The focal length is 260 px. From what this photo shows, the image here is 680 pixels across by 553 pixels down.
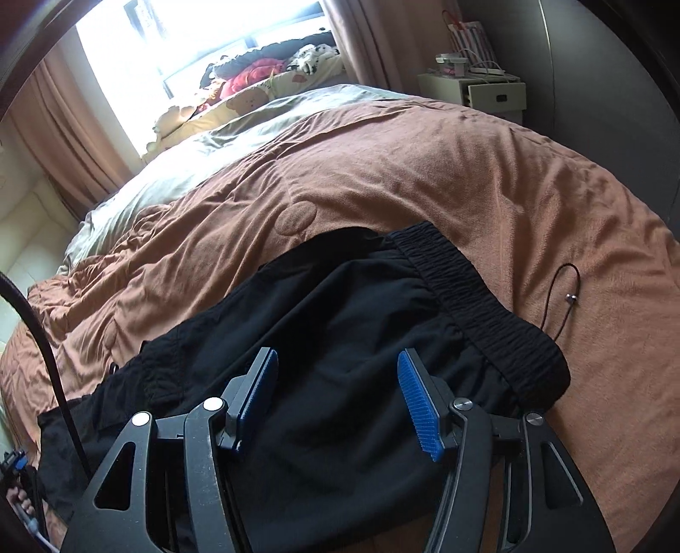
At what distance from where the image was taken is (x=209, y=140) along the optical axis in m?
0.816

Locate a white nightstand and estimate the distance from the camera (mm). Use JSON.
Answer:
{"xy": [489, 92], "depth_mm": 707}

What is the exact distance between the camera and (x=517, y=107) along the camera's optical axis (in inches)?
29.51

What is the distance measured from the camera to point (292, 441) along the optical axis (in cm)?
14.7

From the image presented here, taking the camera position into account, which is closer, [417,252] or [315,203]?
[417,252]

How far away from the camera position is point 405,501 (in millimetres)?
108

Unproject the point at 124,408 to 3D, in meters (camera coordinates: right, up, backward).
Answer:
(-0.213, -0.119, -0.183)

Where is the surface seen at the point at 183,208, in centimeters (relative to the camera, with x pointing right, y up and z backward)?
(-32.1, 16.9, -47.4)

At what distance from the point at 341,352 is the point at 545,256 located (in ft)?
0.621

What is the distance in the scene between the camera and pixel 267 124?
0.717 metres

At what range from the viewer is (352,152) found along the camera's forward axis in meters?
0.367

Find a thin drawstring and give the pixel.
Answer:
(571,299)

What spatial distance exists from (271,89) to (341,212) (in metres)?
1.124

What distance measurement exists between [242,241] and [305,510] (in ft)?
0.902

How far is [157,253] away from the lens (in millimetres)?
375

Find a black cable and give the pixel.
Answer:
(43, 342)

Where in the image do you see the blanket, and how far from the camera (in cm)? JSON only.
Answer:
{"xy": [425, 170], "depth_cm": 26.5}

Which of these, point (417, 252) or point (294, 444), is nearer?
point (294, 444)

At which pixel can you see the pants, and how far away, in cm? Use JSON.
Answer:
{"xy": [340, 298], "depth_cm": 19.9}

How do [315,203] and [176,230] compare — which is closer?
[315,203]

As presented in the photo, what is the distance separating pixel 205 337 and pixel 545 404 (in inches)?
10.18

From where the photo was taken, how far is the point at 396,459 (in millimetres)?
130
